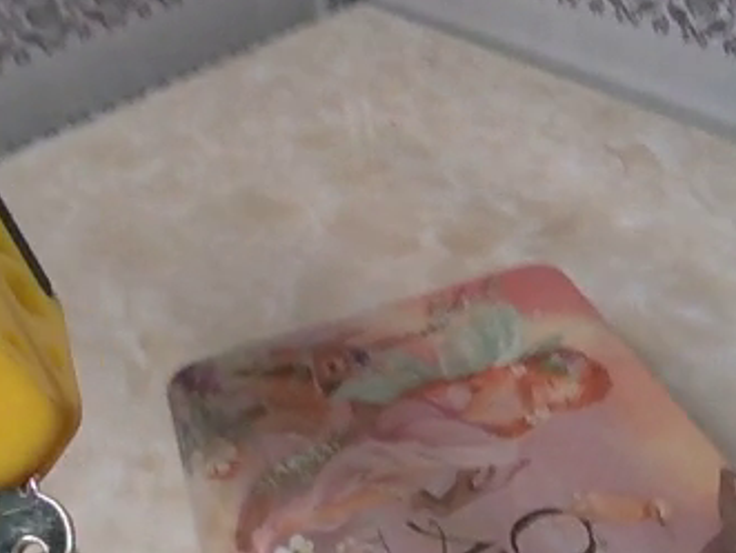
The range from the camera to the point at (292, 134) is 68.3 cm.
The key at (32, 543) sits 12.7 cm from the camera.
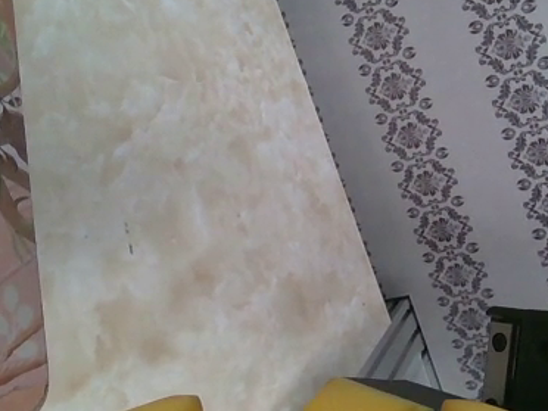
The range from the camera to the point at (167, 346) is 37.9 cm.
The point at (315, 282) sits 55.3 cm from the camera.
